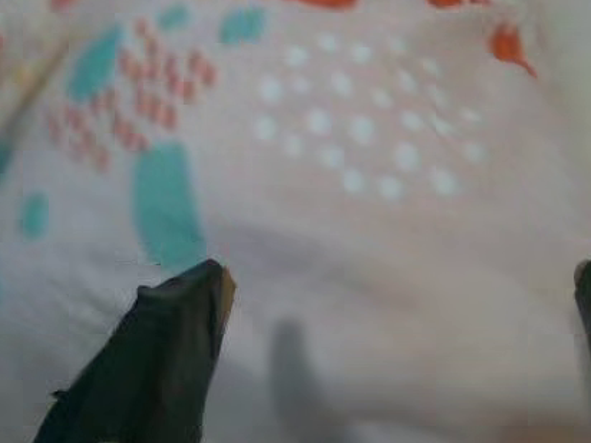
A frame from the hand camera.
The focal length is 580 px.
Operator: Could you estimate how far the spotted pillow seen at (316, 162) is from the camera? [centimeters]
Robot: 16.3 cm
Operator: Could you estimate how far the spot at (109, 78) is from the camera? [centimeters]
Robot: 18.8 cm
Operator: Could you estimate how far the spot at (522, 168) is from the camera? [centimeters]
Robot: 17.6 cm
